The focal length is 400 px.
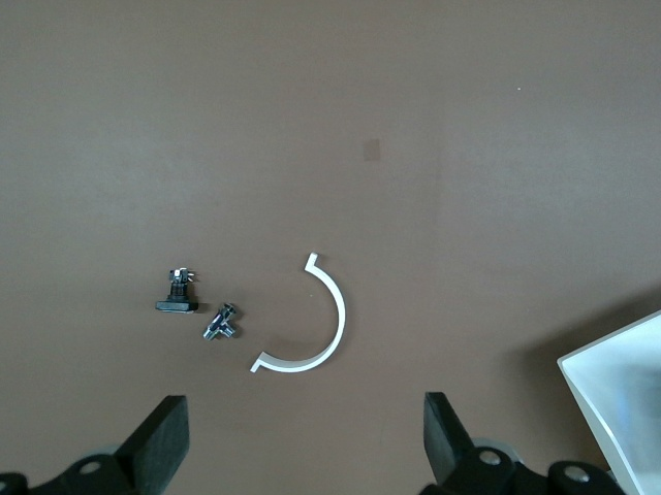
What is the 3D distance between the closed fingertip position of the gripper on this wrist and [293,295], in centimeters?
42.3

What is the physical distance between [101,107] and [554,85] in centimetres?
64.0

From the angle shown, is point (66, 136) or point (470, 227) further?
point (66, 136)

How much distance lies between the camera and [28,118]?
1.957 feet

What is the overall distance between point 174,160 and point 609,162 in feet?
1.990

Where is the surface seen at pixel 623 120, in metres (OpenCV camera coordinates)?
(0.384, -0.175, 0.527)

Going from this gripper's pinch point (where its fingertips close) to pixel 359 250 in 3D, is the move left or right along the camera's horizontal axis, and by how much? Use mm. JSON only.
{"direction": "right", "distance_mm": 48}

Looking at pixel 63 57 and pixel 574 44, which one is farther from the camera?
pixel 63 57

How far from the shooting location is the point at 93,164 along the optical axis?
0.594 metres

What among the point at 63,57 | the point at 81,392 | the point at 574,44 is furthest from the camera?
the point at 81,392

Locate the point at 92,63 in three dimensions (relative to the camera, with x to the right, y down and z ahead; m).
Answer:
(-0.354, -0.277, 0.581)

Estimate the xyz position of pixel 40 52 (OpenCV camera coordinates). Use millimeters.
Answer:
(-432, -295, 586)

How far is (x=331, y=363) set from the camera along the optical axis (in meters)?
0.588

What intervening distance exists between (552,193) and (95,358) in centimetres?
71.7

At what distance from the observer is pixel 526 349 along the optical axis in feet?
1.843

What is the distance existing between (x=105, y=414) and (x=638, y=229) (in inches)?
32.58

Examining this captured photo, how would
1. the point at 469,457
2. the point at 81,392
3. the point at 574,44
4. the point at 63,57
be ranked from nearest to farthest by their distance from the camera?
the point at 469,457 < the point at 574,44 < the point at 63,57 < the point at 81,392

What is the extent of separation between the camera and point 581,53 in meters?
0.524

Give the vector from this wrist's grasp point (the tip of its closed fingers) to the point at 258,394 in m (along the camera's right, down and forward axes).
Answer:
(-0.103, 0.153, 0.437)

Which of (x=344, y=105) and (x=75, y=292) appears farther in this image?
(x=75, y=292)

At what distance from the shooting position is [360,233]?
1.866ft

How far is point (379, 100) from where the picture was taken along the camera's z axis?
1.810 ft

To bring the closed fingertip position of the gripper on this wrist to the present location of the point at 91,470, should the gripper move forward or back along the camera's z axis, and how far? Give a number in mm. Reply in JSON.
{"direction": "back", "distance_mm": 63}

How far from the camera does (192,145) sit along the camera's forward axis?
57.9cm

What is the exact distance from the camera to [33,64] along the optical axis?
58.9 cm

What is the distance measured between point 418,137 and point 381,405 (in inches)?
15.30

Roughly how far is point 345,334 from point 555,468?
489 millimetres
